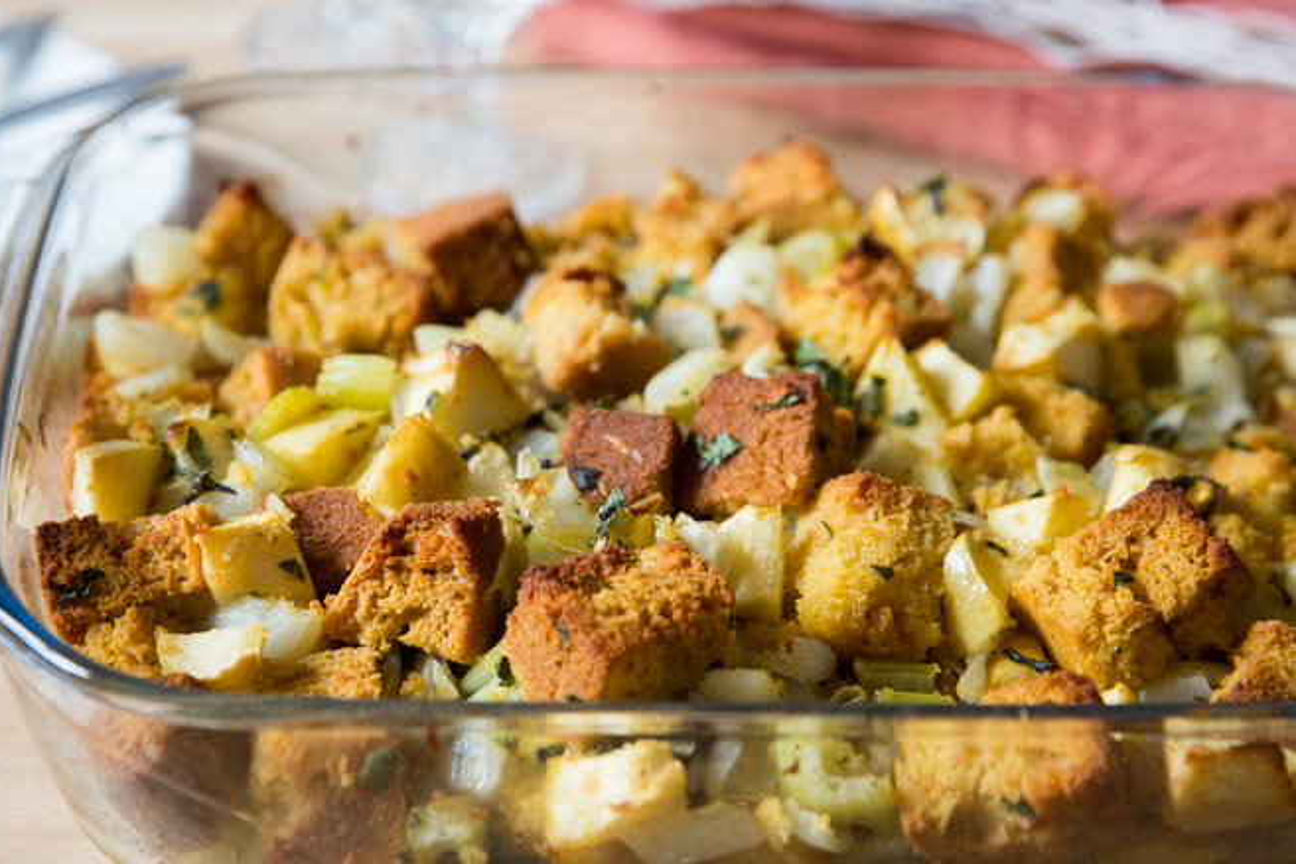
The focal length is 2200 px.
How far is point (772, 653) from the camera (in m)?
0.29
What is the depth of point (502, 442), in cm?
32.0
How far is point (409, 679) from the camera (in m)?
0.28
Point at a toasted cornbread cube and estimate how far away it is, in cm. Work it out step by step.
Position in the image: (618, 624)
Edge pixels: (505, 644), (732, 604)
Size in pixels = sqrt((732 - 505)^2 + (644 - 604)^2) = 230 px
True size ≈ 2.8 cm
Distance from the camera = focal length * true size / size in pixels = 2200 * 2.8 / 230 = 26.8 cm
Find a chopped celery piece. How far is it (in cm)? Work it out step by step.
Position in the image: (896, 675)
Edge pixels: (853, 671), (936, 679)
Size in pixels = sqrt((936 - 853)^2 + (679 - 671)^2) = 83 px
True size ≈ 1.1 cm
Distance from the camera = focal length * true size / size in pixels = 2200 * 1.1 / 83 = 29.2 cm
